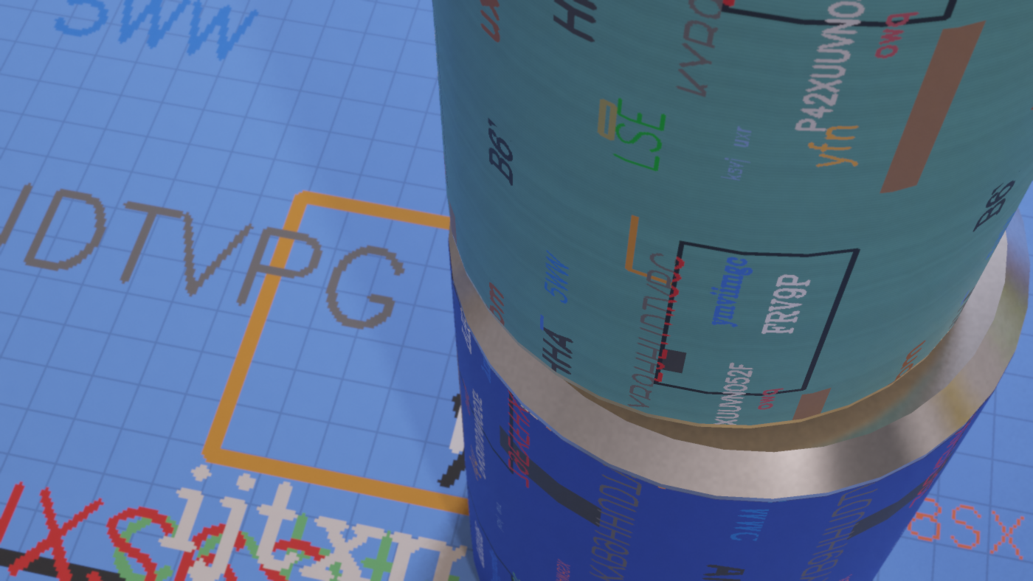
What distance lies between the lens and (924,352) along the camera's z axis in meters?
0.16

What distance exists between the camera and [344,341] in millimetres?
293

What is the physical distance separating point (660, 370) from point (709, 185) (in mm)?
34

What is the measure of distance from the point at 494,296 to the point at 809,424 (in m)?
0.04

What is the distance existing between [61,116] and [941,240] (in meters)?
0.24

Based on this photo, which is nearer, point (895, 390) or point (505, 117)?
point (505, 117)

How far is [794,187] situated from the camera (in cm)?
11.7

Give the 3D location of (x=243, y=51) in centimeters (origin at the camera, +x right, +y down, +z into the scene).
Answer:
(-6.5, -5.7, 33.4)

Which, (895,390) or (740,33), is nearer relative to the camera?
(740,33)

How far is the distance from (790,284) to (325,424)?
0.17 metres

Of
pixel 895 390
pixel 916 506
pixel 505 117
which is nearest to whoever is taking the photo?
pixel 505 117

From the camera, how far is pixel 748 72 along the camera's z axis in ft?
0.35

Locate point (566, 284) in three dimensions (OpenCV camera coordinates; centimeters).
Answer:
(0.5, -0.1, 14.3)

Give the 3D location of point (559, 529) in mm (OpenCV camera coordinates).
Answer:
(6, 32, 191)

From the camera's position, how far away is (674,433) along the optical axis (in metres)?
0.16

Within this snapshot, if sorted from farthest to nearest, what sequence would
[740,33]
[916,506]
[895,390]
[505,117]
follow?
1. [916,506]
2. [895,390]
3. [505,117]
4. [740,33]

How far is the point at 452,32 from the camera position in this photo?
13.1 centimetres

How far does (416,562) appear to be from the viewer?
0.882 ft

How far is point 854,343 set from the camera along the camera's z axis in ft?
0.47

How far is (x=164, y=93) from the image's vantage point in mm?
327

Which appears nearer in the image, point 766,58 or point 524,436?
point 766,58

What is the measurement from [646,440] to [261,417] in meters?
0.14

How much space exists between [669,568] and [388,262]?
13.5 cm
